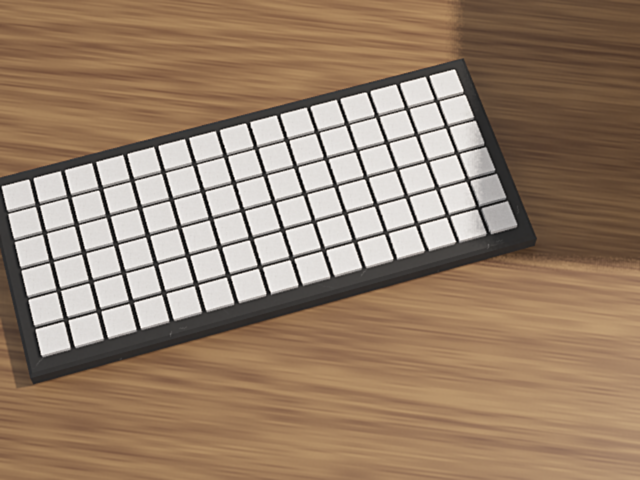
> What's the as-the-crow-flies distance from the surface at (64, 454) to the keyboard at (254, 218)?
17 centimeters
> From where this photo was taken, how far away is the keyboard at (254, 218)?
86 centimeters
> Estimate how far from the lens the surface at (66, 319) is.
84 centimeters
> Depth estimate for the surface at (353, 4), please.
95 centimeters
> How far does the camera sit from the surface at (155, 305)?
84 centimeters
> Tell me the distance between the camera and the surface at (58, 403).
83 centimeters
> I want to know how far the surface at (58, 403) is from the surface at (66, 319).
5 centimeters
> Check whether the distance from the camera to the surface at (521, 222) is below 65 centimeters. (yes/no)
no
